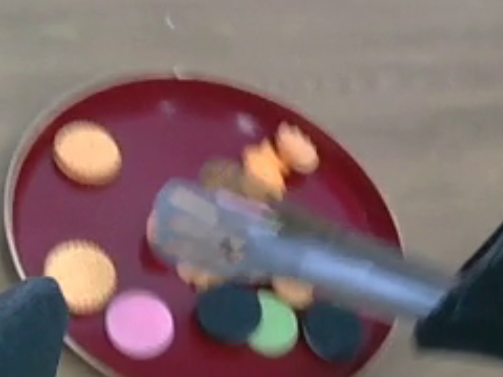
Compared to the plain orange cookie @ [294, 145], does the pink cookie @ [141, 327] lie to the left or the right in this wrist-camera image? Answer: left
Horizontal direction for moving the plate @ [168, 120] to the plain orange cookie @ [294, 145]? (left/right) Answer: right
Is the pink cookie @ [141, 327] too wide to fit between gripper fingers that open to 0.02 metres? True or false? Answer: True.
